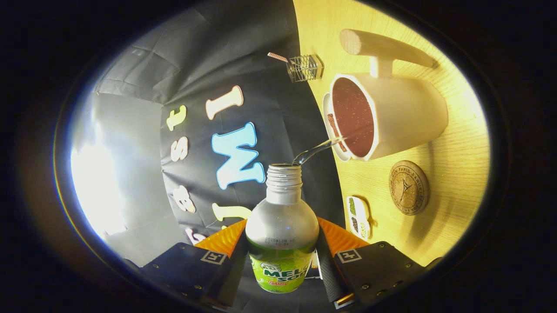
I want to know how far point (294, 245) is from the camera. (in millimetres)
The depth is 87 mm.
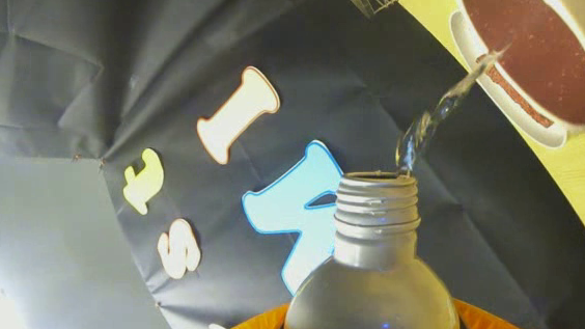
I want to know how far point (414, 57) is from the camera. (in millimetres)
The depth is 629 mm.
